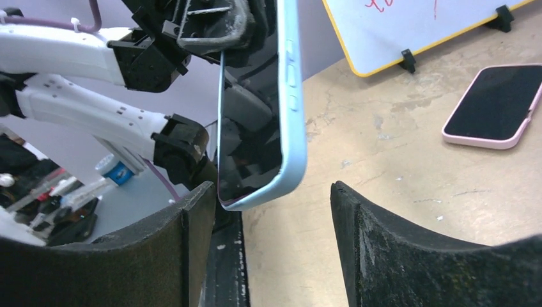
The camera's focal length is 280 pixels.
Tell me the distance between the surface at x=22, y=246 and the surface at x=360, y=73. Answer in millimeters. 535
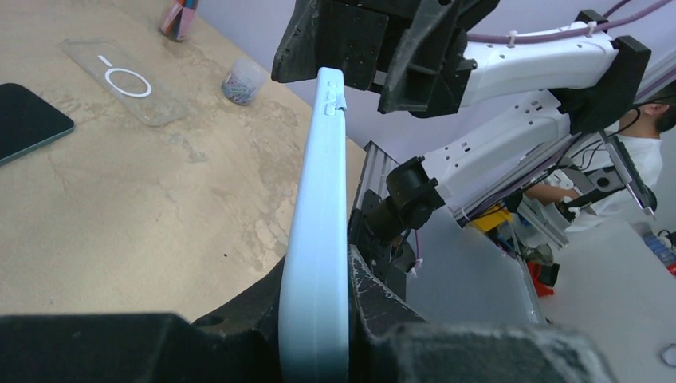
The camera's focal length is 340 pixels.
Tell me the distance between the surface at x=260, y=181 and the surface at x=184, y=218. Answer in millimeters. 140
